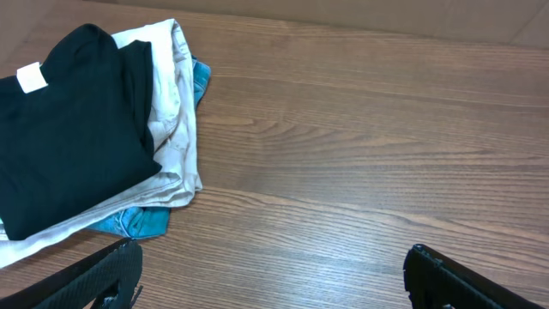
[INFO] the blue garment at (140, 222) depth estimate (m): 0.332
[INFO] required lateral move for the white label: left
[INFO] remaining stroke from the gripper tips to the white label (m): 0.267
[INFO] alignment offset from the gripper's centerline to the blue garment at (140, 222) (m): left 0.162, down 0.147
